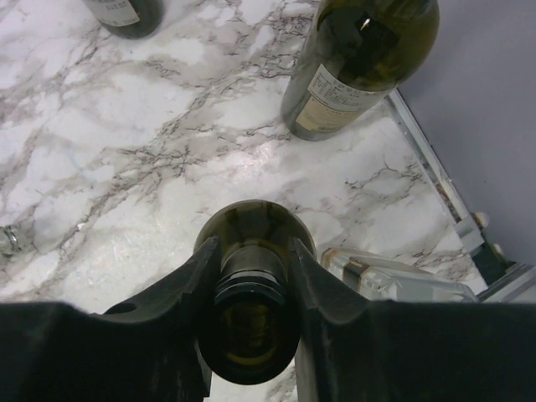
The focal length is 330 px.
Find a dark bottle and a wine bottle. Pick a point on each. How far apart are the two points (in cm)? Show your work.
Dark bottle: at (248, 334), depth ≈ 9.8 cm
Wine bottle: at (129, 18), depth ≈ 31.9 cm
Offset across the image ≈ 25.7 cm
Depth offset = 31.9 - 9.8 = 22.1 cm
Straight-line distance = √(offset across the image² + depth offset²) = √(25.7² + 22.1²) = 33.9 cm
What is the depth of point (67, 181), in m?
0.36
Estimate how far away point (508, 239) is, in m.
0.41
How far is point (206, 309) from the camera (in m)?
0.10
